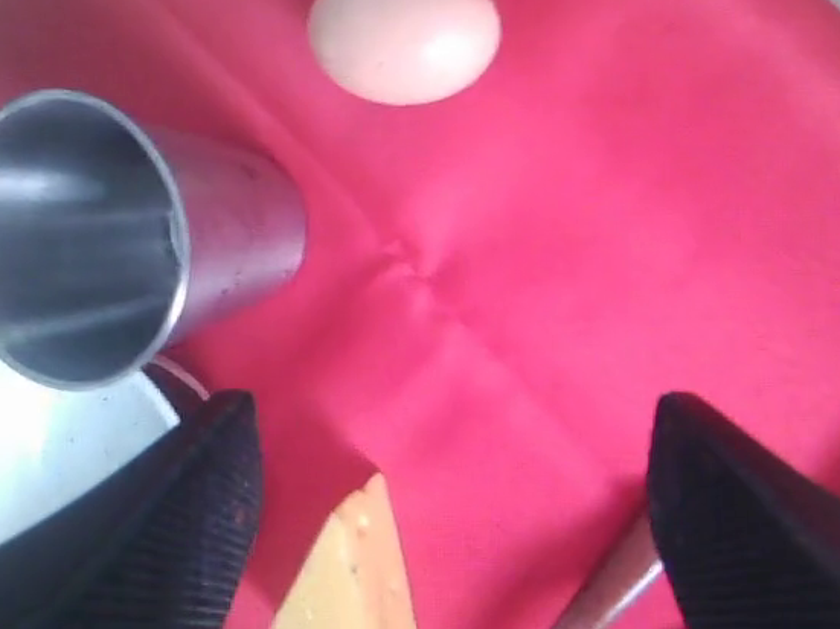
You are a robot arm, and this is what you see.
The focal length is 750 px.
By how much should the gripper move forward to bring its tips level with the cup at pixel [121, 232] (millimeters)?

145mm

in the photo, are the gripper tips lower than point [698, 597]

No

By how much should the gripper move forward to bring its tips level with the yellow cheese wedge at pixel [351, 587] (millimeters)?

77mm

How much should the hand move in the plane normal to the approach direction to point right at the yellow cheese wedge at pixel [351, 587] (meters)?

0.031m left; 0.106m down

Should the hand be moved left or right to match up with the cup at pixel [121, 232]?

Left

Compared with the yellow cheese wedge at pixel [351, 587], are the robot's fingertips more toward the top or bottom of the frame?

Top

